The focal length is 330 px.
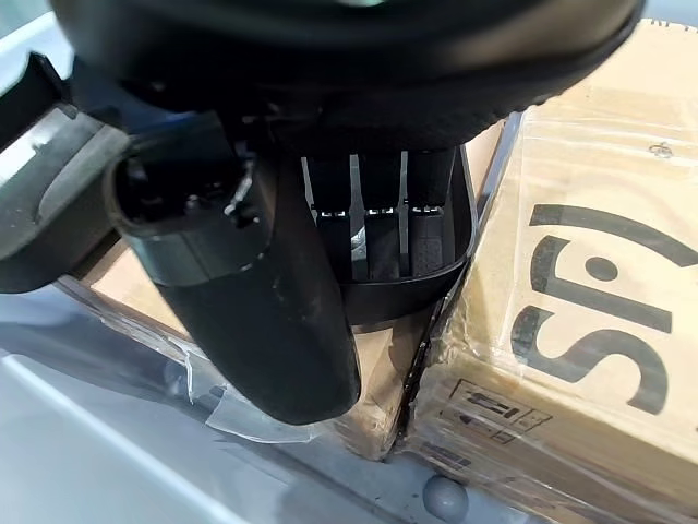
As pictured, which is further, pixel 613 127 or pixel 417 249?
pixel 613 127

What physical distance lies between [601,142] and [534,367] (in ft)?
0.418

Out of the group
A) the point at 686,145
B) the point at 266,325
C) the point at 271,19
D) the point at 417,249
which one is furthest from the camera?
the point at 686,145

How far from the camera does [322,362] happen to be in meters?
0.073

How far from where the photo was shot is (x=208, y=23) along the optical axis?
40 mm

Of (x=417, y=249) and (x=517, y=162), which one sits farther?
(x=517, y=162)

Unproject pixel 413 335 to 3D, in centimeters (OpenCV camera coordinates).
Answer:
(3.0, 2.9, 15.0)

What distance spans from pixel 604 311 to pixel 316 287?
0.115m

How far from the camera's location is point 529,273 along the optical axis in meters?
0.131

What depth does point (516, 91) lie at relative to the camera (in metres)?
0.050

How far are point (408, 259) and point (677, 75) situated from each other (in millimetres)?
208

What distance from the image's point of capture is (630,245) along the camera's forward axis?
0.135 metres

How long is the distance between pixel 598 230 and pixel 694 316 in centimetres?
4.4

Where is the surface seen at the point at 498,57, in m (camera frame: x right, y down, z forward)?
(0.020, -0.029, 0.044)

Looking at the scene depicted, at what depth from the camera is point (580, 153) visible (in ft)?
0.534

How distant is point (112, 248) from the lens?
0.674 ft

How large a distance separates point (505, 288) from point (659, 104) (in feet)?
0.495

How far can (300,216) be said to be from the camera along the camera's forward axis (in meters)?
0.063

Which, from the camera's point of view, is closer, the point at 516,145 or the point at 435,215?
the point at 435,215

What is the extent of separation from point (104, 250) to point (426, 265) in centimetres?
19.9

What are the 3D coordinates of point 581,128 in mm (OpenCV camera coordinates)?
(122, -74, 171)

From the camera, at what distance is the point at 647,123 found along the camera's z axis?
0.555ft

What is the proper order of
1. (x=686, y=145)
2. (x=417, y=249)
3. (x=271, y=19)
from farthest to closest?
(x=686, y=145)
(x=417, y=249)
(x=271, y=19)
